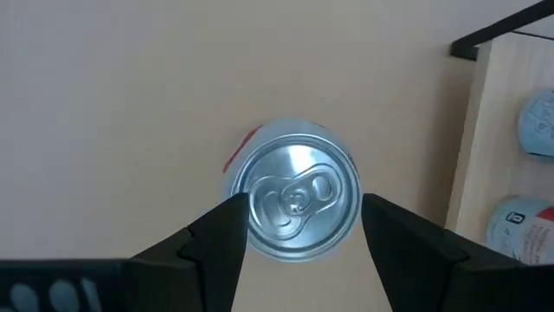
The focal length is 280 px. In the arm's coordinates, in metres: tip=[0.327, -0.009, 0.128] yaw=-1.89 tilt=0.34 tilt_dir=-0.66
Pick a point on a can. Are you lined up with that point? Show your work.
Can: at (291, 167)
Where the gripper would land: (303, 201)
Offset right in the image ~ -0.006 m
Offset up in the image ~ 0.014 m
Image right, in the arm's axes = (cos(yaw), sin(yaw)) = (cos(-1.89), sin(-1.89)) = (-0.314, -0.949)
Image up, in the arm's axes = (-sin(yaw), cos(yaw)) = (0.949, -0.314)
Move = offset right * image right + offset up * image up = -0.006 * (-0.314, -0.949) + 0.014 * (0.949, -0.314) = (0.015, 0.001) m
Goal = tip + move = (0.327, -0.009) + (0.015, 0.001) = (0.342, -0.008) m
Length of the move = sqrt(0.015**2 + 0.001**2) = 0.015 m
Lined up (within 0.02 m)? 0.015 < 0.02, so yes
